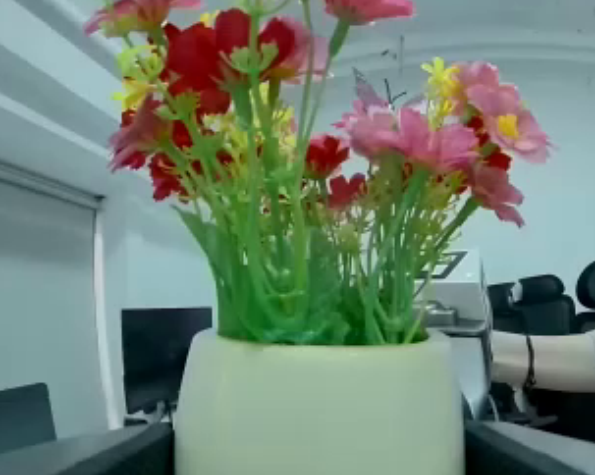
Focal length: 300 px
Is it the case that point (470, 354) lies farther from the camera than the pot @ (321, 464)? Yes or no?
Yes.

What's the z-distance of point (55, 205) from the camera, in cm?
107.1 centimeters.

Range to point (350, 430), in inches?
2.2 inches.

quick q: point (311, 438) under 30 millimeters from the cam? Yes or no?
No.

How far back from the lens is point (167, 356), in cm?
106.4 centimeters.

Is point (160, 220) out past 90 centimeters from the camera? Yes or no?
Yes.

